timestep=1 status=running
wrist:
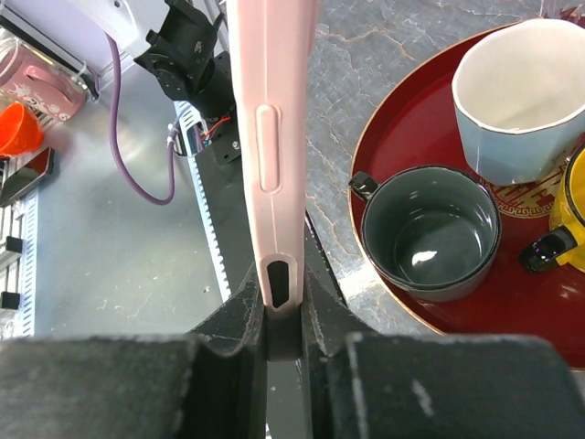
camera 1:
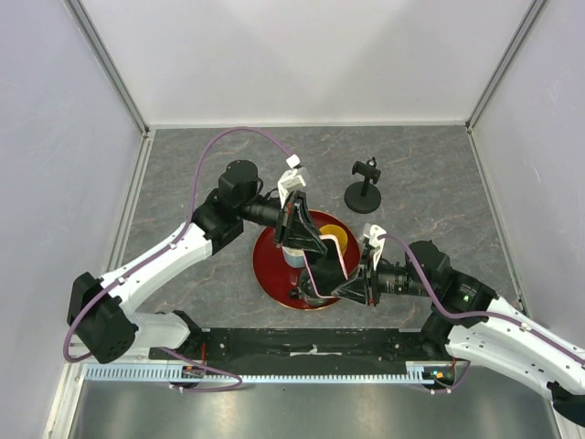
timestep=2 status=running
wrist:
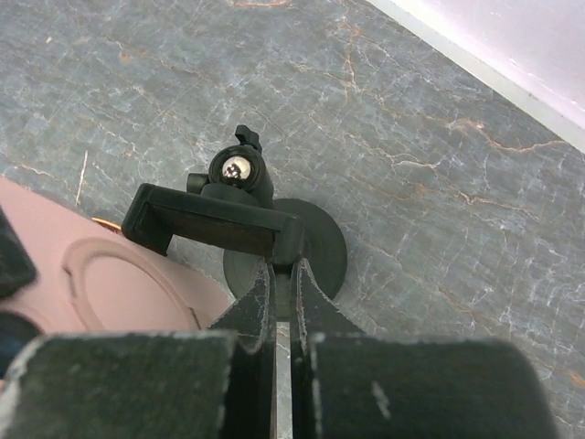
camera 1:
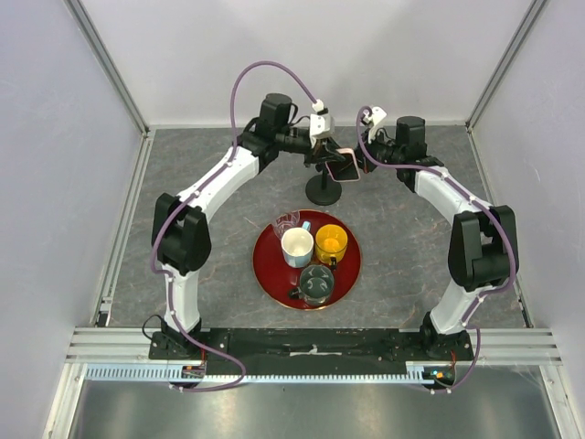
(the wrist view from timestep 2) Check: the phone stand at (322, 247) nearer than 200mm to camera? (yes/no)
No
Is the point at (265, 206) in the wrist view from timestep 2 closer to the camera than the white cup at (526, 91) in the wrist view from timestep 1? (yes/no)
Yes
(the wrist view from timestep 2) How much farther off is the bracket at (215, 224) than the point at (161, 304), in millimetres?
22mm
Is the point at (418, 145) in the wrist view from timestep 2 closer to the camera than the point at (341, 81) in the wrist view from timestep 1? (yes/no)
Yes
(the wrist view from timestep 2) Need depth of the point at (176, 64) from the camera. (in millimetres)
430mm
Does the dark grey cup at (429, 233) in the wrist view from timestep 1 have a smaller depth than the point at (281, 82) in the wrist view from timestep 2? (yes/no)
Yes
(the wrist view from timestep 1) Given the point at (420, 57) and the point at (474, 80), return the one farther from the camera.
The point at (420, 57)
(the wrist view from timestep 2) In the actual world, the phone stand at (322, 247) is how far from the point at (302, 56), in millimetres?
233mm
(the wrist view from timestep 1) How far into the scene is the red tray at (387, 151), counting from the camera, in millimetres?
367mm
